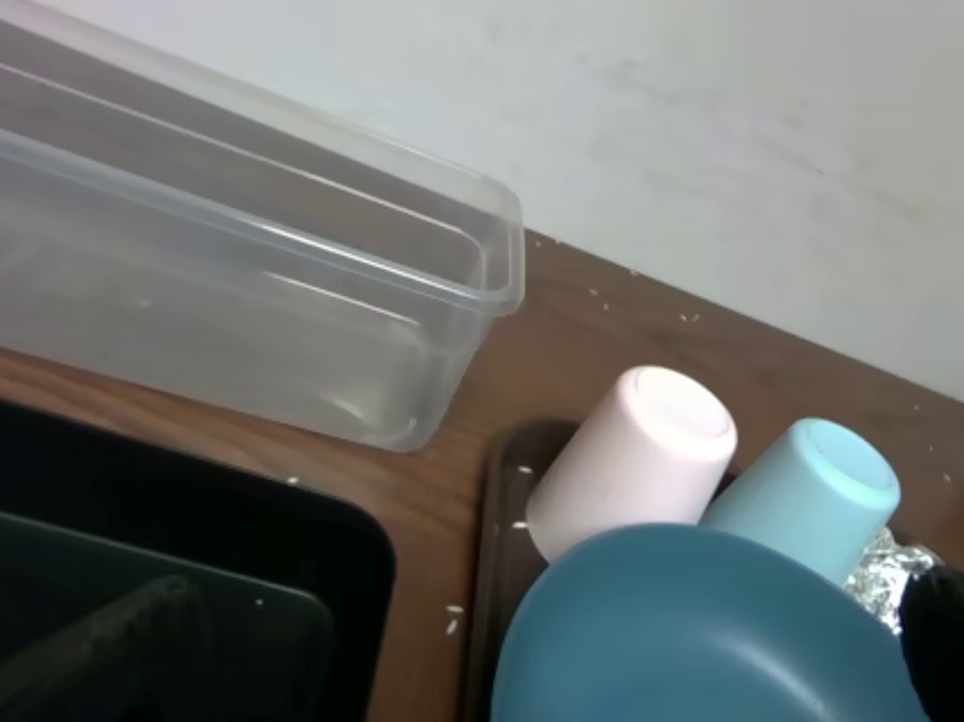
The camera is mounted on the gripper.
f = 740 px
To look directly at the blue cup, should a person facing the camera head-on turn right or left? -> Left.
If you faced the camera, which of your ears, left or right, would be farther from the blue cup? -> Right.
